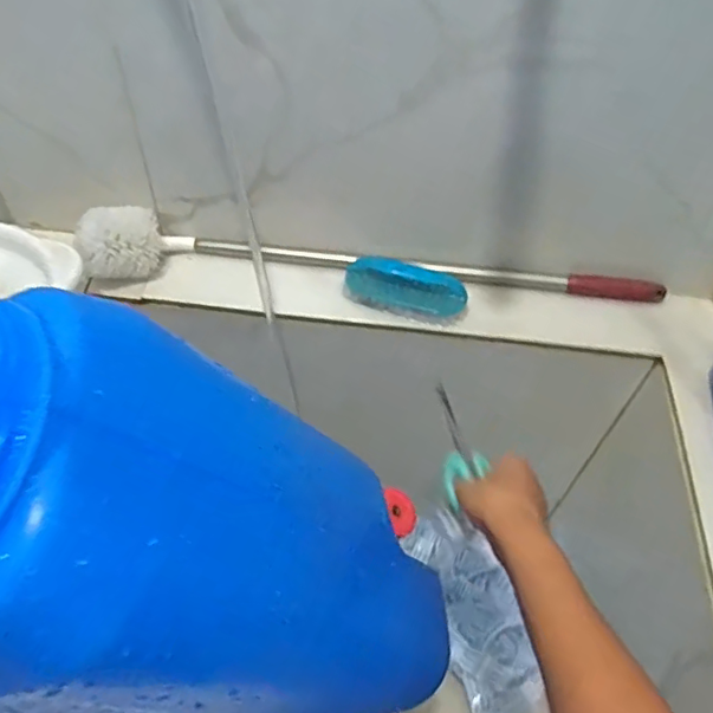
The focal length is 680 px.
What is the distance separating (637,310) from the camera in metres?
0.706

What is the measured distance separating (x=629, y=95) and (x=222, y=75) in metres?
0.351

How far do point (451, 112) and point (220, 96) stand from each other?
0.210 meters

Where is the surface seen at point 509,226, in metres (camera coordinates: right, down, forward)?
(0.153, -0.130, 0.678)

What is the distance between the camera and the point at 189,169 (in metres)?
0.673

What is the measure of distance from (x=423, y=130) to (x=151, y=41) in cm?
24.8

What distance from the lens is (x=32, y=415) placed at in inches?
9.02

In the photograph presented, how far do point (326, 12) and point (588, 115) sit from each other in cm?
23.7

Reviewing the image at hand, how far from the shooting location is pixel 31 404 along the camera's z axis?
0.230 meters

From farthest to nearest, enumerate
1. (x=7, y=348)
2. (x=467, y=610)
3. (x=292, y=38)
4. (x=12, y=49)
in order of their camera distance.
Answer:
(x=467, y=610)
(x=12, y=49)
(x=292, y=38)
(x=7, y=348)

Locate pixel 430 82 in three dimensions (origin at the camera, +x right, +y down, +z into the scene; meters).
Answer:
(0.063, -0.230, 0.570)

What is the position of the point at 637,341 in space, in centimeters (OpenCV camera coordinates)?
(28.7, -1.6, 68.6)

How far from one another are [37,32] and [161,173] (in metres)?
0.157

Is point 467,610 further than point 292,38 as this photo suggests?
Yes

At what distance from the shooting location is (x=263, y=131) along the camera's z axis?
62.7 cm

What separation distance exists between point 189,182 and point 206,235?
2.62 inches

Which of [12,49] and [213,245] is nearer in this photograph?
[12,49]

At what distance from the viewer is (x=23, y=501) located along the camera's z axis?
0.223 metres

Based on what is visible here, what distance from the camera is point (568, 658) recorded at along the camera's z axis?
361 millimetres

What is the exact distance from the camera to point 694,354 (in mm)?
673

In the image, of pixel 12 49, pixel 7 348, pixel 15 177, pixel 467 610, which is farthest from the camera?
pixel 467 610

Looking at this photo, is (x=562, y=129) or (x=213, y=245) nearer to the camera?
(x=562, y=129)

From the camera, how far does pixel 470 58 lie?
551 millimetres
